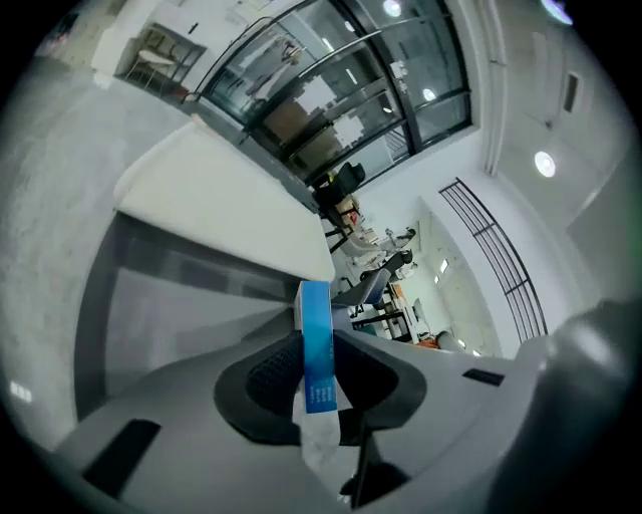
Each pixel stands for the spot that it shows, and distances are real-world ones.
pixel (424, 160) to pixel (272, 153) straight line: 313 cm
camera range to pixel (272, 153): 238 cm
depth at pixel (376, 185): 302 cm
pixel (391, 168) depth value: 290 cm
